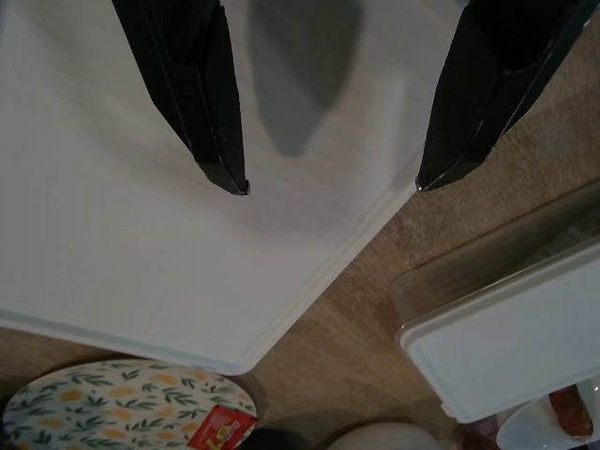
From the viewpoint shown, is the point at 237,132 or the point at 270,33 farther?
the point at 270,33

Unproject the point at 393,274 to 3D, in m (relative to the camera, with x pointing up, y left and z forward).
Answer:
(-0.032, -0.055, 0.225)

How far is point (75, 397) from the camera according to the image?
25.2cm

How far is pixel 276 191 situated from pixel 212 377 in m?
0.16

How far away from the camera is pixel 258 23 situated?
126 millimetres

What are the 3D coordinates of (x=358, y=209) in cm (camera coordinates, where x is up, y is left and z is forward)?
(0.6, -2.9, 18.9)

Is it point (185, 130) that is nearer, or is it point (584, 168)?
point (185, 130)

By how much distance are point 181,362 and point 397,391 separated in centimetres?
19.2

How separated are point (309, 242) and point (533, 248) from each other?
13.0 centimetres

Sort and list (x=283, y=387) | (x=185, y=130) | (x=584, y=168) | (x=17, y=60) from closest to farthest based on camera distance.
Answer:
1. (x=185, y=130)
2. (x=17, y=60)
3. (x=584, y=168)
4. (x=283, y=387)

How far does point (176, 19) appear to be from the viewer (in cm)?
6.2

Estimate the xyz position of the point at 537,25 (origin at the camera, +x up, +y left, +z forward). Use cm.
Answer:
(3.2, -3.9, 6.2)

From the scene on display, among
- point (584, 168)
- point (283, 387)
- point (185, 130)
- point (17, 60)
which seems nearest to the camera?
point (185, 130)

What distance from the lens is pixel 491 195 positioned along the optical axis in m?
0.20

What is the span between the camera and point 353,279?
0.22 meters

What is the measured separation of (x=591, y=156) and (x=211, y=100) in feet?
0.67

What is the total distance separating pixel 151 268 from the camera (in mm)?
198

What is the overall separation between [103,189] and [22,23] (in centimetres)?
6.6

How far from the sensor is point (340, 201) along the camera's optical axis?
184 millimetres

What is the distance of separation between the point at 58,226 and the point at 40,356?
0.12m

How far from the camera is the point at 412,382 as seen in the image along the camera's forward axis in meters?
0.33

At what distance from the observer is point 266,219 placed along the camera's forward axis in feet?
0.61
